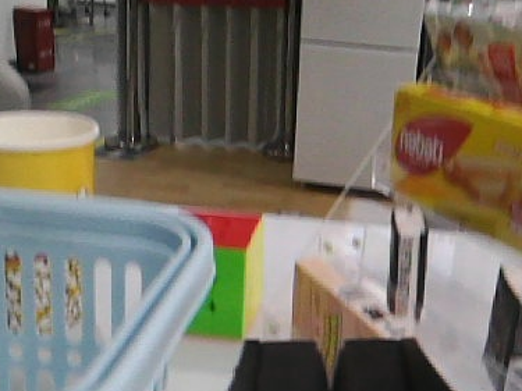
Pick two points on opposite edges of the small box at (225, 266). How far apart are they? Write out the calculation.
Actual size ≈ 12.4 cm
Endpoints: (225, 335), (226, 212)
Apparent size = sqrt((226 - 225)^2 + (335 - 212)^2) = 123 px
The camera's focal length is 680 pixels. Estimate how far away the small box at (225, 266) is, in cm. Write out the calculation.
Distance from the camera = focal length * actual size / apparent size = 680 * 12.4 / 123 = 68.6 cm
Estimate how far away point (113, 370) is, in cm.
25.9
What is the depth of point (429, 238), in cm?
57.7
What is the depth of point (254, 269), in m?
0.656
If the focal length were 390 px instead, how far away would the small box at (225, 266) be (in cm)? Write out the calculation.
Distance from the camera = focal length * actual size / apparent size = 390 * 12.4 / 123 = 39.3 cm
